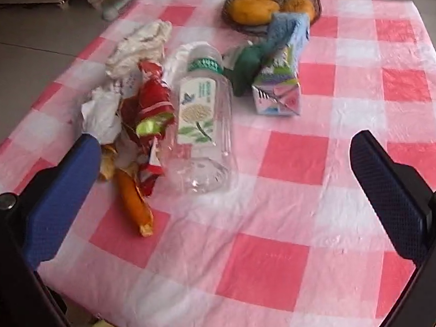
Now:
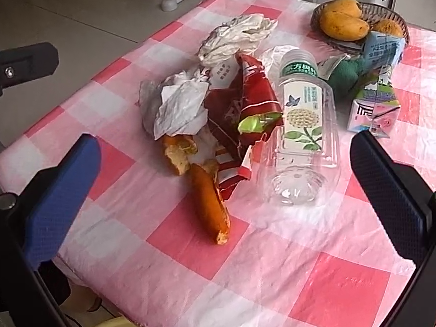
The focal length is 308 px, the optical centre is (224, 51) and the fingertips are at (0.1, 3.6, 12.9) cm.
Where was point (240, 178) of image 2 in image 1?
[156, 175]
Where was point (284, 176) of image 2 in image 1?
[189, 168]
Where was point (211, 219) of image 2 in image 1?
[133, 215]
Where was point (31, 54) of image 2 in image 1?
out of view
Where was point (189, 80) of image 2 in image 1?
[104, 94]
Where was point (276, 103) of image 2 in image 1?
[168, 104]
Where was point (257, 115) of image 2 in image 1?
[153, 117]
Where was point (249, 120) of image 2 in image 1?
[145, 123]
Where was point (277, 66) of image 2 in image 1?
[182, 65]
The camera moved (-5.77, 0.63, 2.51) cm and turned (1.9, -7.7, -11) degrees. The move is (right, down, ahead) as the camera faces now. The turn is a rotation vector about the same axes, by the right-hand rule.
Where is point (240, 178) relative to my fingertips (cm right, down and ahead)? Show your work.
Same point in image 1: (156, 175)
Lens distortion: too large to triangulate
Depth by eye ≈ 22.7 cm
Right of the camera ≈ 1.3 cm
Down from the camera ≈ 9.9 cm
Offset = (right, down, depth) − fingertips = (1.3, 9.9, 22.7) − (0.1, 3.6, 12.9) = (1.2, 6.3, 9.8) cm
Between the fingers? no
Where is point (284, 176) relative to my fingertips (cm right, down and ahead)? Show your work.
Same point in image 1: (189, 168)
Lens distortion: too large to triangulate
Depth by eye ≈ 19.7 cm
Right of the camera ≈ 4.2 cm
Down from the camera ≈ 8.6 cm
Offset = (right, down, depth) − fingertips = (4.2, 8.6, 19.7) − (0.1, 3.6, 12.9) = (4.1, 5.0, 6.8) cm
Between the fingers? no
